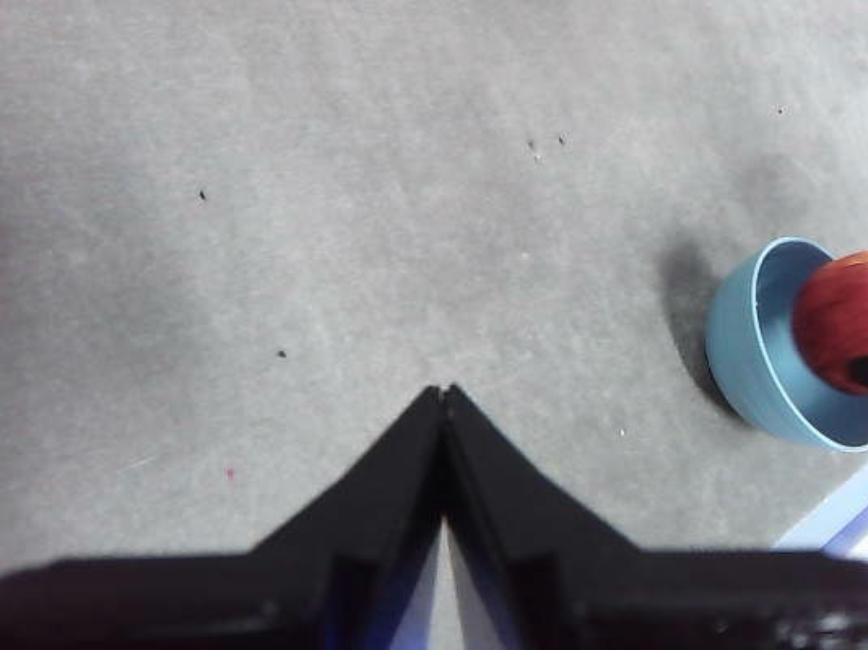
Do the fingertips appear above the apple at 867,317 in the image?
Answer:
no
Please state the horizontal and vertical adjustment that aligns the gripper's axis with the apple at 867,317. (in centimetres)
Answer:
right: 21.3 / down: 8.6
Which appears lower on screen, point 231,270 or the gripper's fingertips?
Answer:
the gripper's fingertips
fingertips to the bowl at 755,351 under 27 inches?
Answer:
yes
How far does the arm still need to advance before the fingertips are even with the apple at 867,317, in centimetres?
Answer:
23.4
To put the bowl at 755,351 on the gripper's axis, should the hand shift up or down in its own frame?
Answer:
down
